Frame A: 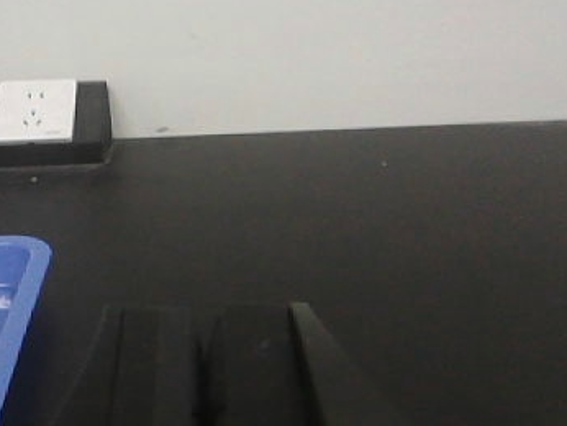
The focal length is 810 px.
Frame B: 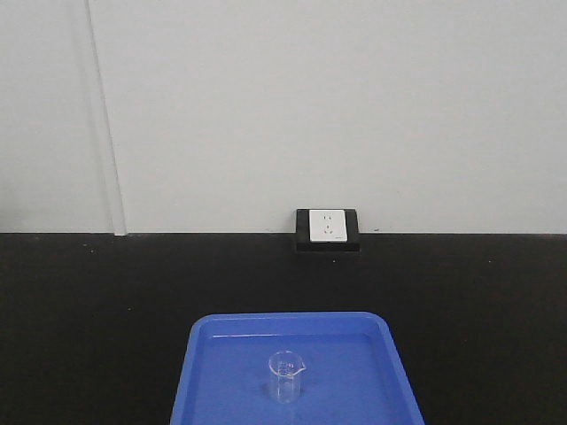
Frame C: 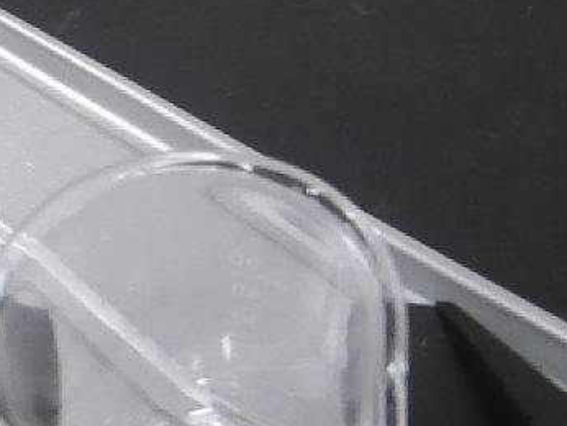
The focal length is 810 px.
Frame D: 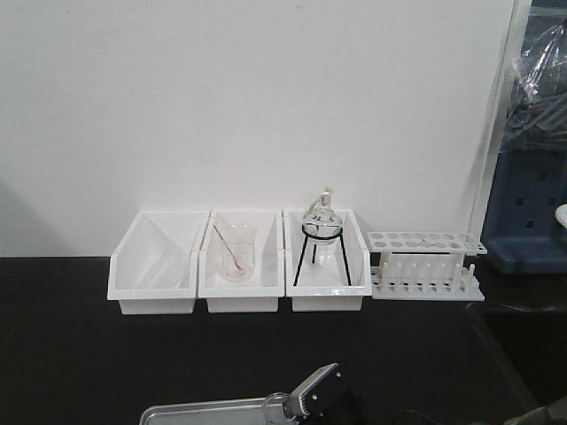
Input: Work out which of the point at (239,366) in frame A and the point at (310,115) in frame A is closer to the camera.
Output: the point at (239,366) in frame A
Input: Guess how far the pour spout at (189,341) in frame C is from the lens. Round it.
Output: about 6in
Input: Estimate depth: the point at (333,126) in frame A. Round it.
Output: about 36in
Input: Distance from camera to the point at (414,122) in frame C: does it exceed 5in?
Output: yes
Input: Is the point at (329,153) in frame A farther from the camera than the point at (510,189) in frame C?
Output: yes
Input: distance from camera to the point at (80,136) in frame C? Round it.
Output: about 8in
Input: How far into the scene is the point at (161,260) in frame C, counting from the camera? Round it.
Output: about 5in
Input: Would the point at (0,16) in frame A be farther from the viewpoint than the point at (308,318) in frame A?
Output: yes
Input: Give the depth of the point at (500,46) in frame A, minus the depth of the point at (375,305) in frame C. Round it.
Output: 31in
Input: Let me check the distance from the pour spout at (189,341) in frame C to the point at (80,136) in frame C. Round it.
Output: about 3in
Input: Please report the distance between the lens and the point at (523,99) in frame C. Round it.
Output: about 8in
